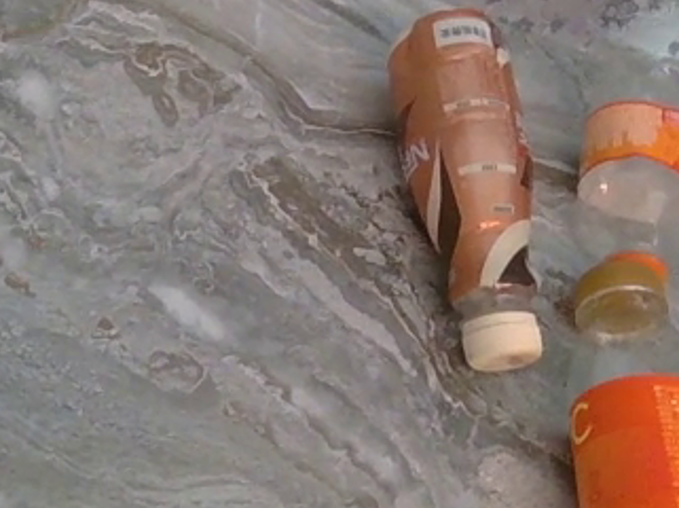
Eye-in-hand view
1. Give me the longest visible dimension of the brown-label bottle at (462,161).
16.7 centimeters
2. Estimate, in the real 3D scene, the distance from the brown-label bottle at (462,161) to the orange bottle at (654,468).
14.6 centimeters
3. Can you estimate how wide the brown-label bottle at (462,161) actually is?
5.2 centimeters
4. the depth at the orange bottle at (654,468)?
30.6 centimeters
